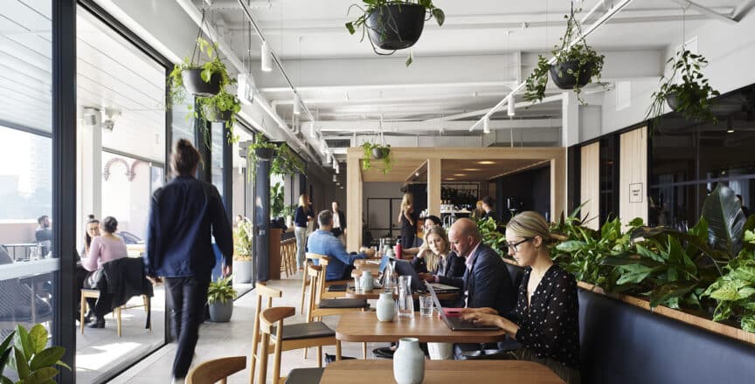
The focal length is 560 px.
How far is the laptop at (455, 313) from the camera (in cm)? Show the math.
Opposite edges: (425, 284), (494, 330)
Actual size ≈ 42.7 cm
Size in pixels = √((494 − 425)² + (330 − 284)²) = 83 px
Depth = focal length × actual size ÷ size in pixels = 560 × 42.7 ÷ 83 = 288.1 cm
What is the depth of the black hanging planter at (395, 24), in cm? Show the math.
Opposite edges: (365, 26), (424, 26)
Actual size ≈ 31.4 cm
Size in pixels = 424 − 365 = 59 px
Depth = focal length × actual size ÷ size in pixels = 560 × 31.4 ÷ 59 = 298.0 cm
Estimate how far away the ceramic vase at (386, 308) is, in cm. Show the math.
Opposite edges: (385, 292), (385, 322)
Actual size ≈ 16.1 cm
Size in pixels = 322 − 292 = 30 px
Depth = focal length × actual size ÷ size in pixels = 560 × 16.1 ÷ 30 = 300.5 cm
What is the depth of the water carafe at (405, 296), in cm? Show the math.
Opposite edges: (404, 275), (406, 317)
Actual size ≈ 23.9 cm
Size in pixels = √((406 − 404)² + (317 − 275)²) = 42 px
Depth = focal length × actual size ÷ size in pixels = 560 × 23.9 ÷ 42 = 318.7 cm
